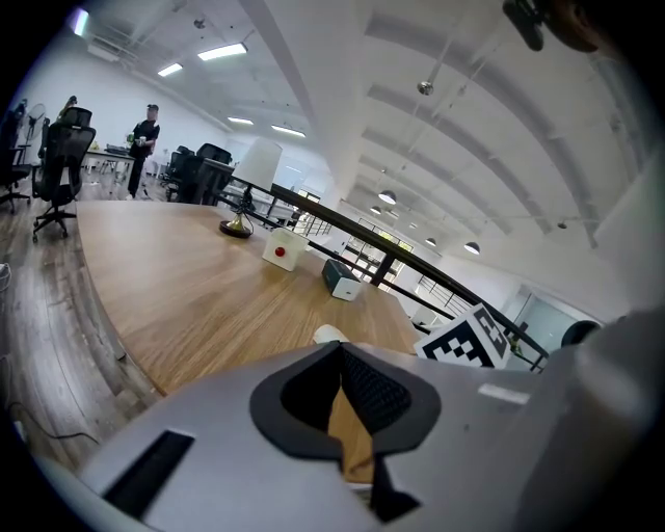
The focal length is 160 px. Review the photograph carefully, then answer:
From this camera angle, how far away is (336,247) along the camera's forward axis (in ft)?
22.267

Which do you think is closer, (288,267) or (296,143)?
(288,267)

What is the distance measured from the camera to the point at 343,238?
6.751m

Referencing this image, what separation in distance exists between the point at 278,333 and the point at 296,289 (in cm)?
18.0

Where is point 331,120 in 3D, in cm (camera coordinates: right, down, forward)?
(-3.9, -250.4, 213.0)

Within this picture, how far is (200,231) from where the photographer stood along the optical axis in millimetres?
435

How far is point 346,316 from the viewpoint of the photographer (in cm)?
42.8

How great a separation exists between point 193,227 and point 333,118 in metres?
2.968

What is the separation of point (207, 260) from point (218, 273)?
0.065 metres

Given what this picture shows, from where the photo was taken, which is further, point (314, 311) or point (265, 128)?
point (265, 128)

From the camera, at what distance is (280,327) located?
27.5cm

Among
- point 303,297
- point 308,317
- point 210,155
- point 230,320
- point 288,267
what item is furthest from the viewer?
point 210,155

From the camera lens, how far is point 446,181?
3461 mm

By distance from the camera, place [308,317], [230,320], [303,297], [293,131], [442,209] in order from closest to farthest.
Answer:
1. [230,320]
2. [308,317]
3. [303,297]
4. [293,131]
5. [442,209]

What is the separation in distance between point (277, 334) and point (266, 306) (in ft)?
0.250

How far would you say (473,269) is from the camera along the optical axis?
5003mm

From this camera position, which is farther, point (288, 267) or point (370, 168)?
point (370, 168)

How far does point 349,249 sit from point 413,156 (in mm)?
4404

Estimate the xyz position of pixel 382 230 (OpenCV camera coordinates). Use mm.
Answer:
(2072, -1493, 6435)

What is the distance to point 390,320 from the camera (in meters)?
0.540

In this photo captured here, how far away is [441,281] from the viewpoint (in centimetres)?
88.6

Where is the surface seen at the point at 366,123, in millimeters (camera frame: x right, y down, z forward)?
(787, -3499, 3037)

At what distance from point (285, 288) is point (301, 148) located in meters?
5.194
